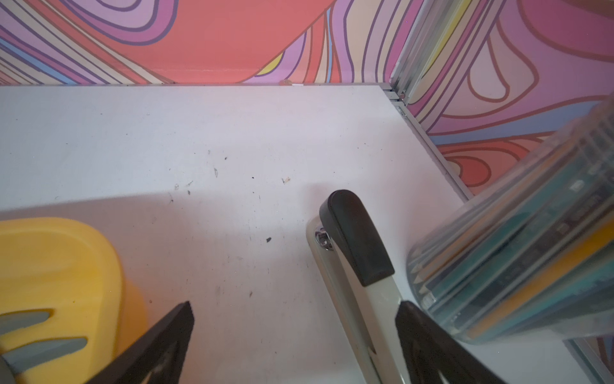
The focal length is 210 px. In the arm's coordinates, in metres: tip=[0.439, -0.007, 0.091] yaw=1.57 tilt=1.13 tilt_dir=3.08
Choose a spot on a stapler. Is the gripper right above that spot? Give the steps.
Stapler: at (356, 240)
Going straight down, the gripper lands at: (285, 337)
Gap right in the picture ≈ 0.044 m
Gap up in the picture ≈ 0.049 m
Picture right, in the arm's axes = (cos(yaw), sin(yaw)) = (cos(1.57), sin(1.57)) = (0.001, 1.000)
Picture up, in the arm's axes = (-sin(yaw), cos(yaw)) = (-1.000, 0.001)
Move = gap right × picture right + gap up × picture up = 0.044 × (0.001, 1.000) + 0.049 × (-1.000, 0.001) = (-0.049, 0.044) m
Target = tip + move = (0.439, -0.007) + (-0.049, 0.044) = (0.390, 0.037) m
Distance to move = √((-0.049)² + 0.044²) = 0.066 m
Lined up (within 0.02 m)? 0.066 ≥ 0.02, so no
